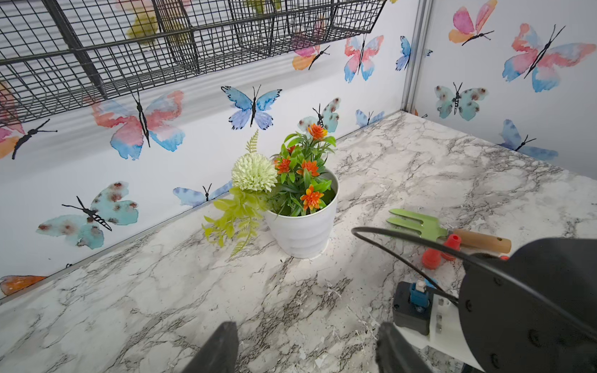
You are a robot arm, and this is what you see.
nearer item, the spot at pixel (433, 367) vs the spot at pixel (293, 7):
spot at pixel (433, 367)
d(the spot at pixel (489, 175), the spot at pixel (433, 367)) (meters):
0.434
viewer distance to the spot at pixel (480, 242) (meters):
0.377
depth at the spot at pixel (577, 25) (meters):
0.485
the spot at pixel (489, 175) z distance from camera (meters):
0.531
